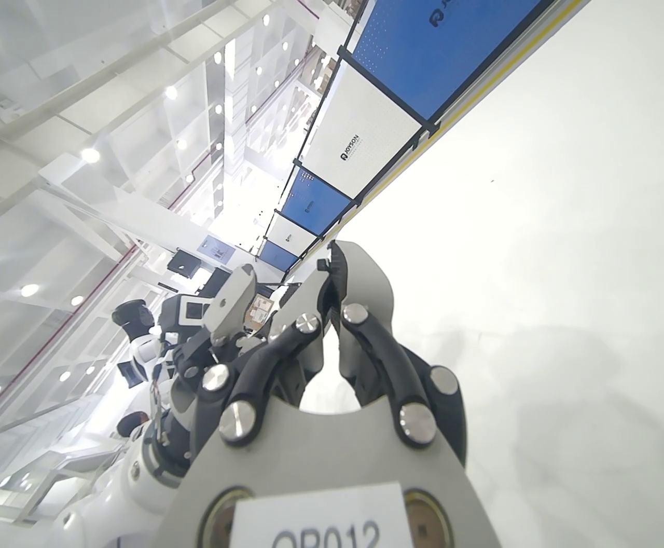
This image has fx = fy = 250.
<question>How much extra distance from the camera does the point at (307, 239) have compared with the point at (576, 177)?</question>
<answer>Depth difference is 3.841 m.</answer>
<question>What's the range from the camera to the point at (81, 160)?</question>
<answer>The depth is 3.311 m.</answer>
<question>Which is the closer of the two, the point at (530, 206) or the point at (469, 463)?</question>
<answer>I'd say the point at (469, 463).</answer>
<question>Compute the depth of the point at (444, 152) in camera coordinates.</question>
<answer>Maybe 0.387 m.</answer>
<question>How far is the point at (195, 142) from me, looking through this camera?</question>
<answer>Estimated at 5.068 m.</answer>
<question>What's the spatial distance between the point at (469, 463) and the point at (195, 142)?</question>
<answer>Around 6.480 m.</answer>
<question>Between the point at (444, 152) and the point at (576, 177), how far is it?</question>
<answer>About 0.240 m apart.</answer>
